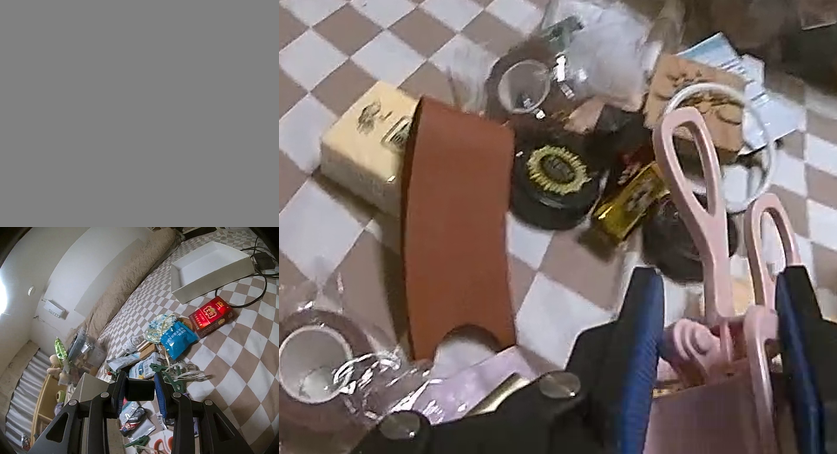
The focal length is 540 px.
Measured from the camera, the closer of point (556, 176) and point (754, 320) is point (754, 320).
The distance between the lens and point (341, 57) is 30 cm.
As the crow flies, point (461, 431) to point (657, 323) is 5 cm.
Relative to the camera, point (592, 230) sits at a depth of 28 cm.
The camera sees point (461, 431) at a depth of 8 cm.
